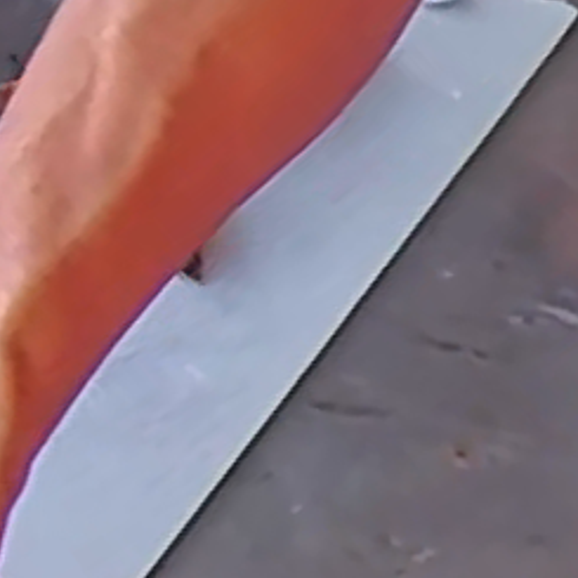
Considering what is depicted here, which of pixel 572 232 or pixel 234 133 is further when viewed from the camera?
pixel 572 232

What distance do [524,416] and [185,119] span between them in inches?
13.37

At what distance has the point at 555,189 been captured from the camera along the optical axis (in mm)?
770

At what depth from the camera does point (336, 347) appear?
634mm

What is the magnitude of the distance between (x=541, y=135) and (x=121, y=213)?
54.1 centimetres

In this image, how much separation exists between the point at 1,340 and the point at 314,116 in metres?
0.11

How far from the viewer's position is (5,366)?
12.04 inches

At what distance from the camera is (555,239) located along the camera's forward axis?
736mm

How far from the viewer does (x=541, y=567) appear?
0.55m

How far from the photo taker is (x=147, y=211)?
0.33 m

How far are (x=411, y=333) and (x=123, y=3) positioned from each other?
13.97 inches

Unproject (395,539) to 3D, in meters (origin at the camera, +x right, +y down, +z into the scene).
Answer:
(0.041, 0.098, 0.550)

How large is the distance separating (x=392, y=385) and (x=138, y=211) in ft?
1.04

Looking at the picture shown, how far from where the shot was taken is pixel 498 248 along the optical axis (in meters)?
0.72

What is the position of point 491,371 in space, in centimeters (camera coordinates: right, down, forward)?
(9.2, 3.8, 64.6)

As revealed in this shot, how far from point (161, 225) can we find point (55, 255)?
3.2 cm

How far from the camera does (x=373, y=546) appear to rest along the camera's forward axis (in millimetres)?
546

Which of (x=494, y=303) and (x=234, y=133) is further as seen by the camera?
(x=494, y=303)

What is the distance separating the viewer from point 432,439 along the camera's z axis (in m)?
0.60

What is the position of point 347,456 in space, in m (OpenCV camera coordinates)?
(0.024, 0.070, 0.585)
